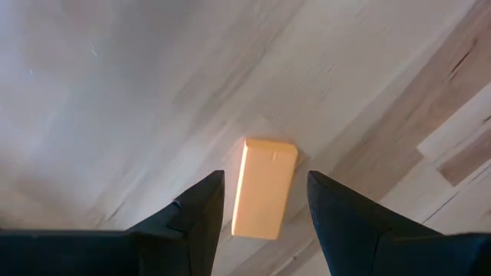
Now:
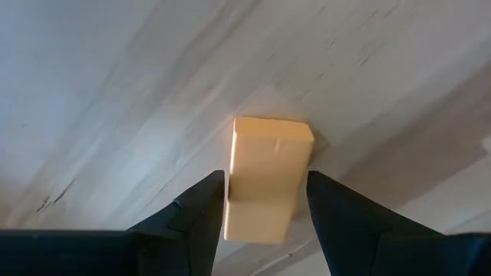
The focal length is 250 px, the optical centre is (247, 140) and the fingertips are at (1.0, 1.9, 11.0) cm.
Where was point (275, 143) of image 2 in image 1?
[273, 154]
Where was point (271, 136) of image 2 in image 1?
[270, 149]
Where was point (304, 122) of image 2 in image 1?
[290, 142]
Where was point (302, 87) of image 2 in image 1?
[285, 118]
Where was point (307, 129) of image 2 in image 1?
[293, 147]
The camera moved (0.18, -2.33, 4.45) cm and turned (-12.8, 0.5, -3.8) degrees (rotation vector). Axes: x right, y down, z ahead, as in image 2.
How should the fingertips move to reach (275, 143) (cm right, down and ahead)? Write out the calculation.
Same point in image 1: (273, 154)
Lens distortion: small
With the camera's turn undone = (273, 154) rotated by (12.8, -0.5, 3.8) degrees = (272, 99)
Parallax in y = 99 - 143 = -44 px
Pixels from centre = 99 - 140 = -41 px
Depth = (focal length * move down - pixels from centre * move ahead) / parallax = (250 * (-2.33) - (-41) * 4.45) / (-44) = (-582.5 - (-182.45)) / (-44) = -400.05 / (-44) = 9.1 cm
Right of the camera = (x - centre x) * depth / focal length = (275 - 247) * 9.1 / 250 = 1.0 cm
Down from the camera = (y - centre y) * depth / focal length = (143 - 140) * 9.1 / 250 = 0.1 cm
Offset = (right, down, depth) - fingertips = (1.0, 0.1, 9.1) - (1.0, 1.9, 11.0) = (0.0, -1.8, -1.9) cm
Is that point where the fingertips would close? no
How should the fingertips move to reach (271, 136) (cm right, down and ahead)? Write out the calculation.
Same point in image 1: (270, 149)
Lens distortion: small
With the camera's turn undone = (270, 149) rotated by (12.8, -0.5, 3.8) degrees = (269, 94)
Parallax in y = 94 - 136 = -42 px
Pixels from centre = 94 - 140 = -46 px
Depth = (focal length * move down - pixels from centre * move ahead) / parallax = (250 * (-2.33) - (-46) * 4.45) / (-42) = (-582.5 - (-204.7)) / (-42) = -377.8 / (-42) = 9.0 cm
Right of the camera = (x - centre x) * depth / focal length = (271 - 247) * 9.0 / 250 = 0.9 cm
Down from the camera = (y - centre y) * depth / focal length = (136 - 140) * 9.0 / 250 = -0.1 cm
Offset = (right, down, depth) - fingertips = (0.9, -0.1, 9.0) - (1.0, 1.9, 11.0) = (-0.1, -2.0, -2.0) cm
Is that point where the fingertips would close? no
